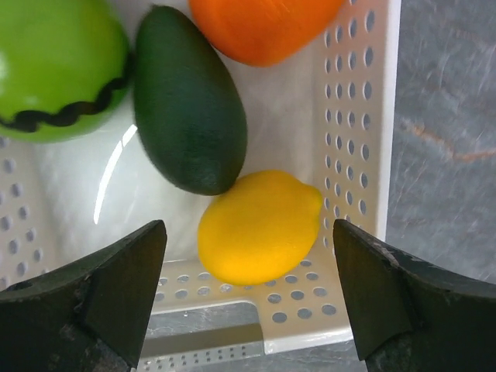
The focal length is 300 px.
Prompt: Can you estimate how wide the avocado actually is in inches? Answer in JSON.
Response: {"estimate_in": 2.2}

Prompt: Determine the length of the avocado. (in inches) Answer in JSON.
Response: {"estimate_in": 3.5}

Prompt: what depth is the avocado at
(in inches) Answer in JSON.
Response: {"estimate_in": 5.9}

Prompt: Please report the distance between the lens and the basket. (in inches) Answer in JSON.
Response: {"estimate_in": 6.4}

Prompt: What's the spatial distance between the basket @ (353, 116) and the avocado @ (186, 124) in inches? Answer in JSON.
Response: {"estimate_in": 3.4}

